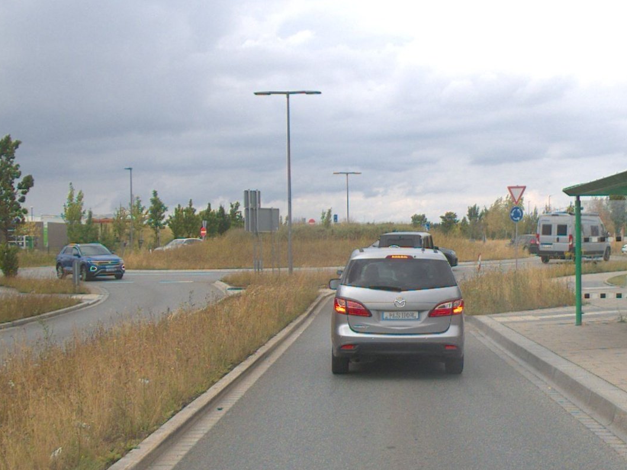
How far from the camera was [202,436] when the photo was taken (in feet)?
27.1

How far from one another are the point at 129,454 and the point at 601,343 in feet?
28.7

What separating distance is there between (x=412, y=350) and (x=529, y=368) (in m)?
2.25

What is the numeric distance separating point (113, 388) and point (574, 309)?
14.4m

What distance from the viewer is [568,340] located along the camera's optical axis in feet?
47.8

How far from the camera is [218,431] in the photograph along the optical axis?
8.43 meters

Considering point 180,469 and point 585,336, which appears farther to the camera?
point 585,336

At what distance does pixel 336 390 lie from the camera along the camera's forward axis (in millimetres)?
11119

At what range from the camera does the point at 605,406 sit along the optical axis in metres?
9.10

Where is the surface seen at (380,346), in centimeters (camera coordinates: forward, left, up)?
(1164, -82, -130)

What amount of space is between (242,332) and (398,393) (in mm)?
4449

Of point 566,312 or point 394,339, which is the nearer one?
point 394,339

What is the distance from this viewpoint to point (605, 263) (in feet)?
136

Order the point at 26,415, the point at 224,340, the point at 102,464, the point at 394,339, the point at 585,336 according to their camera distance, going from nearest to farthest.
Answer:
1. the point at 102,464
2. the point at 26,415
3. the point at 394,339
4. the point at 224,340
5. the point at 585,336

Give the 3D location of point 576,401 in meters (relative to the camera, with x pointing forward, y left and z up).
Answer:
(10.00, -2.82, -1.69)

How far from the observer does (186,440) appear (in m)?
7.98

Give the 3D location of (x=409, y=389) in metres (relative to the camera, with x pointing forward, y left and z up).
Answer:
(10.89, -1.10, -1.69)

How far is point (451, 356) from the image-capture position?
11712 mm

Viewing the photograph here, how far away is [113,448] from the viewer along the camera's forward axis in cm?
703

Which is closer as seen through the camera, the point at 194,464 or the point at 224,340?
the point at 194,464

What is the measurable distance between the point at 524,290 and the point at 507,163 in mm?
14687

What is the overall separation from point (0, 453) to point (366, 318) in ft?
20.8

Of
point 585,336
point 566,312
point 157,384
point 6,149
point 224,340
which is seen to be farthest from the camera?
point 6,149
